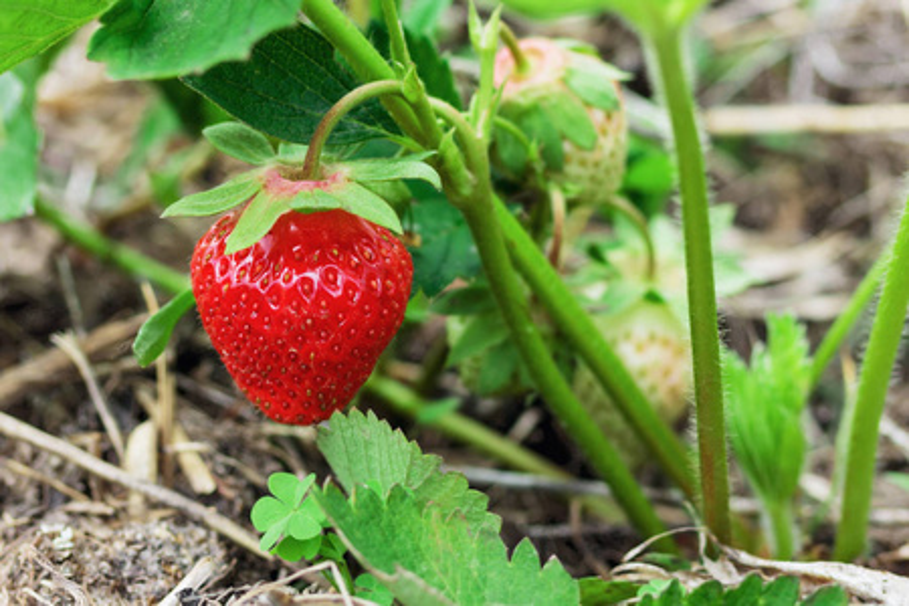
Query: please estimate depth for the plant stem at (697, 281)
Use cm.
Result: 22.2 cm
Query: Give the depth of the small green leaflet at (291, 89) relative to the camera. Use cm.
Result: 22.3 cm
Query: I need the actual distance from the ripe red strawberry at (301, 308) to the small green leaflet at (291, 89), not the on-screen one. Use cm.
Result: 3.3 cm
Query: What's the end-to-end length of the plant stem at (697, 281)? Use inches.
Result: 3.0 in
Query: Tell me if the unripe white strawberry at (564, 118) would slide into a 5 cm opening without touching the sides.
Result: Yes
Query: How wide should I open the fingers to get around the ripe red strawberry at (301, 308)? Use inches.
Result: 1.2 in
